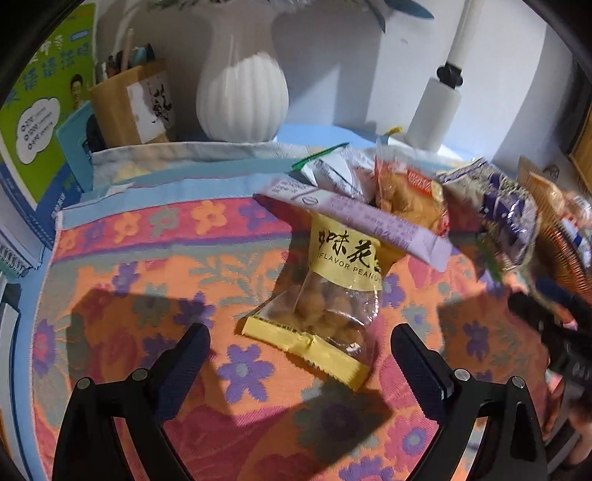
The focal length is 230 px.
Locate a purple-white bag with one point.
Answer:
(496, 207)

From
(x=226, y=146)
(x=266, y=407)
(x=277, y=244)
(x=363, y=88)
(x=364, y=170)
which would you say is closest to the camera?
(x=266, y=407)

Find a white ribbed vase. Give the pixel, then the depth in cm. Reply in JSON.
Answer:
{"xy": [241, 99], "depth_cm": 16.4}

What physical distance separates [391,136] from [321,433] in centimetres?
31.4

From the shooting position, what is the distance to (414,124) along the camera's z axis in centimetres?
23.8

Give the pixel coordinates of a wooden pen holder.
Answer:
(128, 105)

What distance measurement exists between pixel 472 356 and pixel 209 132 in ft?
0.956

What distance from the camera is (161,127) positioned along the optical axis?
0.624 feet

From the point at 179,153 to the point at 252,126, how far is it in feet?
0.254

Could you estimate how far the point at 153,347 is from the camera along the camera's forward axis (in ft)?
0.324

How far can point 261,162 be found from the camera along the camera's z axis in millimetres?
198

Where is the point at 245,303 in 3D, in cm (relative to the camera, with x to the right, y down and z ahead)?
(-2.9, 3.5, 12.3)

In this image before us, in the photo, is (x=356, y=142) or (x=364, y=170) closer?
(x=364, y=170)

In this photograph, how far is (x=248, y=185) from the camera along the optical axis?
6.97 inches

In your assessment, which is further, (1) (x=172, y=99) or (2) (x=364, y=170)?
(1) (x=172, y=99)

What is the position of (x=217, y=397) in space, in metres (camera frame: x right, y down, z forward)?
(-0.040, 0.078, 0.089)

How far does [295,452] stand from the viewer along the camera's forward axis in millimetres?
75

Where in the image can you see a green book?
(42, 110)

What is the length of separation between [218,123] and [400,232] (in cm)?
17.6

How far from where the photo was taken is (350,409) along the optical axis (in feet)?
0.299

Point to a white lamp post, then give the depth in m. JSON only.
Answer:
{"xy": [441, 105], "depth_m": 0.190}

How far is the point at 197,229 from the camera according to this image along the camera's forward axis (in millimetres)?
150

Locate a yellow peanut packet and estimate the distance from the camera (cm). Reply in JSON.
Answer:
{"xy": [325, 296], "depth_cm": 10.2}
